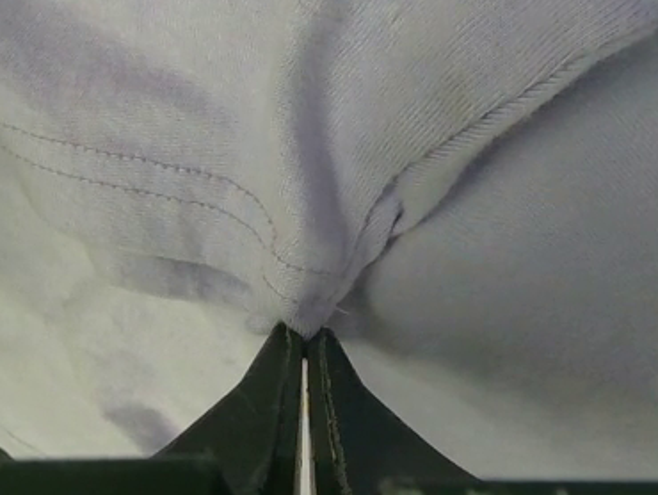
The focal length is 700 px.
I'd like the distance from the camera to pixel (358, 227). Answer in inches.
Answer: Its depth is about 5.1 inches.
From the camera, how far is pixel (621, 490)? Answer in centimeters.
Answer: 3.3 centimeters.
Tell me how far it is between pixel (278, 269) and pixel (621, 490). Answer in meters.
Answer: Around 0.108 meters, point to point.
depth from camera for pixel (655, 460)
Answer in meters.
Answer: Depth: 0.130 meters.
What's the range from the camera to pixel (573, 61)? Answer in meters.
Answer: Looks like 0.090 meters.
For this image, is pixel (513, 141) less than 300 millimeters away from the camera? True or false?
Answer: True
